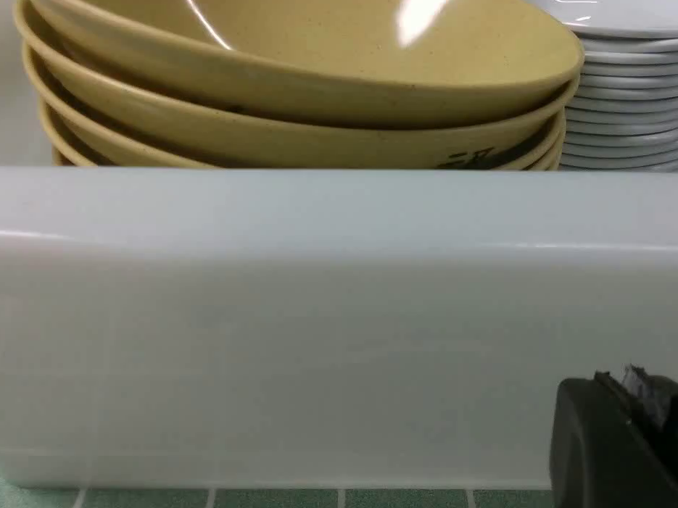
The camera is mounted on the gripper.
dist the spot at (x=594, y=127) to the white box at (x=336, y=319)	22.7 centimeters
direct distance the spot at (x=430, y=443)–the spot at (x=132, y=296)	10.9 centimeters
line length the spot at (x=375, y=475) to the spot at (x=342, y=423)	4.5 centimeters
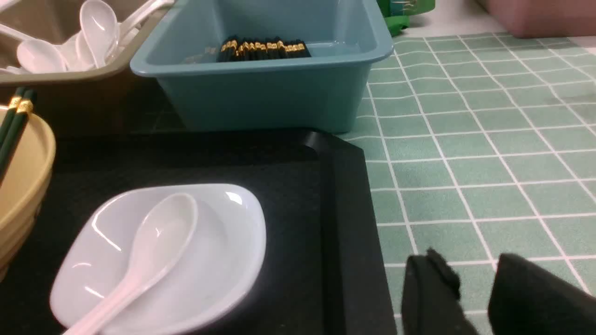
dist the tray at (x=344, y=210) to the spoon at (x=154, y=241)	13.3 centimeters
direct distance the spot at (x=366, y=188)–the spot at (x=155, y=245)	15.4 centimeters
line length the spot at (x=473, y=155) to the plate at (x=224, y=260)	24.3 centimeters
